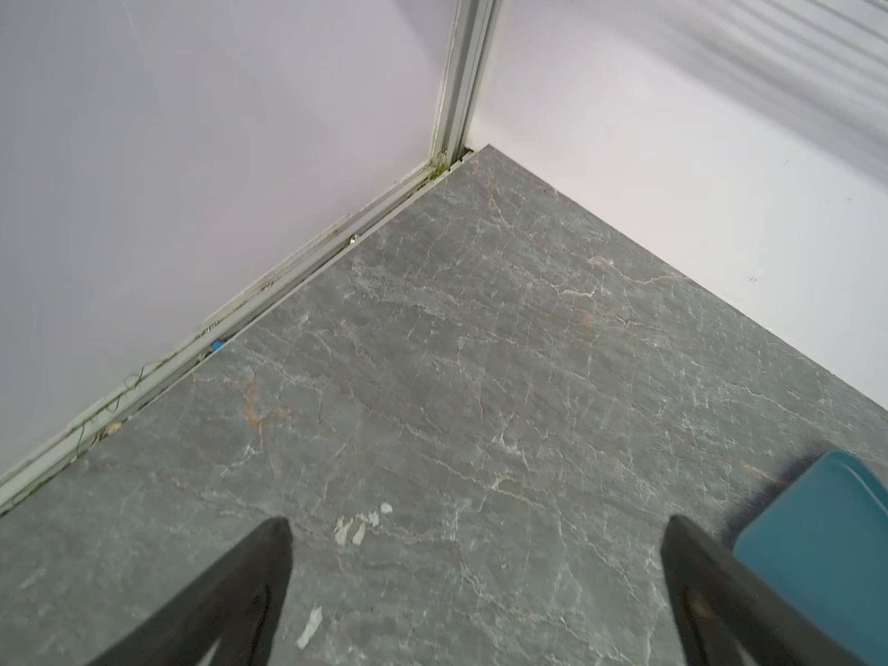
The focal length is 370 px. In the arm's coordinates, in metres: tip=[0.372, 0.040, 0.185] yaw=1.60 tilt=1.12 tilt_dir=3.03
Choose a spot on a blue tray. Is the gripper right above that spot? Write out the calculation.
Blue tray: pixel (837, 549)
Where the gripper would land: (389, 584)
Offset right in the picture ≈ 0.365 m
Offset up in the picture ≈ 0.027 m
Picture right, in the arm's axes = (cos(yaw), sin(yaw)) = (cos(1.60), sin(1.60)) = (-0.029, 1.000)
Picture up, in the arm's axes = (-sin(yaw), cos(yaw)) = (-1.000, -0.029)
Move = offset right × picture right + offset up × picture up = 0.365 × (-0.029, 1.000) + 0.027 × (-1.000, -0.029) = (-0.038, 0.364) m
Goal = tip + move = (0.372, 0.040) + (-0.038, 0.364) = (0.334, 0.404) m
Length of the move = √((-0.038)² + 0.364²) = 0.366 m
Lined up (within 0.02 m)? 0.366 ≥ 0.02, so no
